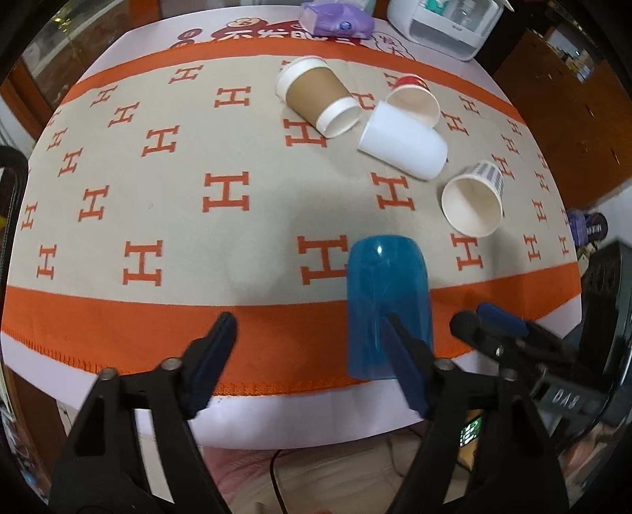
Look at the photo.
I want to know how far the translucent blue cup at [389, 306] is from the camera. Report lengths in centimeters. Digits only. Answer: 16.0
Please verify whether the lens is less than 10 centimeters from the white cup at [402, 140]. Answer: no
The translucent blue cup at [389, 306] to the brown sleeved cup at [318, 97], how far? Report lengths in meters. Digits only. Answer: 0.213
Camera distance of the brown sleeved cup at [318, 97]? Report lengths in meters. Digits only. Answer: 0.219
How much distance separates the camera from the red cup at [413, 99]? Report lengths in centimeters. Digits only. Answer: 24.1
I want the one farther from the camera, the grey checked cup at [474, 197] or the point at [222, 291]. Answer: grey checked cup at [474, 197]
